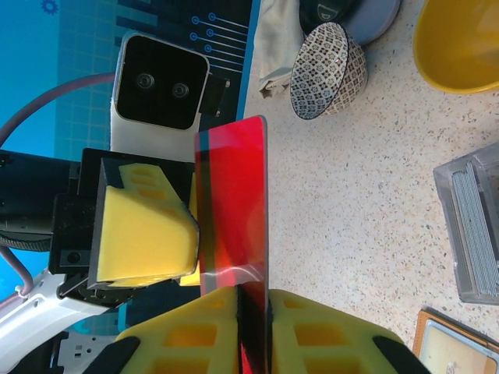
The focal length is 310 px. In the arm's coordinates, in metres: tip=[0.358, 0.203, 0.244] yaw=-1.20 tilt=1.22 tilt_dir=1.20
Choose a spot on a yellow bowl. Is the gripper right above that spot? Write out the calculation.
Yellow bowl: at (456, 35)
Where the gripper would land: right of the image
Gap right in the image ~ -0.029 m
Gap up in the image ~ 0.190 m
Image right, in the arm's axes = (cos(yaw), sin(yaw)) = (cos(-1.20), sin(-1.20)) = (0.362, -0.932)
Image up, in the arm's axes = (-sin(yaw), cos(yaw)) = (0.932, 0.362)
Move = gap right * image right + gap up * image up = -0.029 * (0.362, -0.932) + 0.190 * (0.932, 0.362) = (0.167, 0.096) m
New position = tip + move = (0.358, 0.203) + (0.167, 0.096) = (0.525, 0.299) m
Length of the move = sqrt(0.167**2 + 0.096**2) = 0.193 m
Lined up (within 0.02 m)? 0.193 >= 0.02, so no
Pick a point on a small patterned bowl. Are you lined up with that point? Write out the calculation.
Small patterned bowl: at (330, 69)
Where the gripper would land: right of the image
Gap right in the image ~ -0.197 m
Gap up in the image ~ 0.266 m
Image right, in the arm's axes = (cos(yaw), sin(yaw)) = (cos(-1.20), sin(-1.20)) = (0.362, -0.932)
Image up, in the arm's axes = (-sin(yaw), cos(yaw)) = (0.932, 0.362)
Move = gap right * image right + gap up * image up = -0.197 * (0.362, -0.932) + 0.266 * (0.932, 0.362) = (0.177, 0.280) m
New position = tip + move = (0.358, 0.203) + (0.177, 0.280) = (0.535, 0.483) m
Length of the move = sqrt(0.177**2 + 0.280**2) = 0.331 m
Lined up (within 0.02 m)? 0.331 >= 0.02, so no
